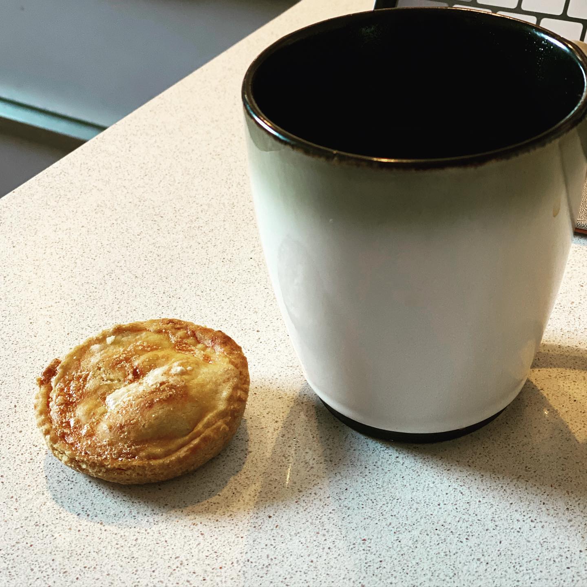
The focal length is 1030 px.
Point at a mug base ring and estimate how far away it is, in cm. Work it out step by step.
Position in the image: (408, 435)
Edges: (327, 409), (493, 420)
Apparent span = √((493 - 327)² + (420 - 409)²) = 166 px
True span ≈ 4.7 cm
Distance from the camera = focal length × true span / apparent span = 1030 × 4.7 / 166 = 29.2 cm
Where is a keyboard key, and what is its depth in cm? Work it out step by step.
Position in the image: (563, 27)
Edges: (540, 21), (581, 32)
Apparent span = √((581 - 540)² + (32 - 21)²) = 42 px
True span ≈ 1.8 cm
Distance from the camera = focal length × true span / apparent span = 1030 × 1.8 / 42 = 44.1 cm
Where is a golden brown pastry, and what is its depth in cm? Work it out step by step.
Position in the image: (142, 400)
Edges: (38, 426), (248, 375)
Apparent span = √((248 - 38)² + (426 - 375)²) = 216 px
True span ≈ 6.0 cm
Distance from the camera = focal length × true span / apparent span = 1030 × 6.0 / 216 = 28.6 cm
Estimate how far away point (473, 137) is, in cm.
30.6
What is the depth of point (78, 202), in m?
0.416
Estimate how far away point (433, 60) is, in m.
0.295
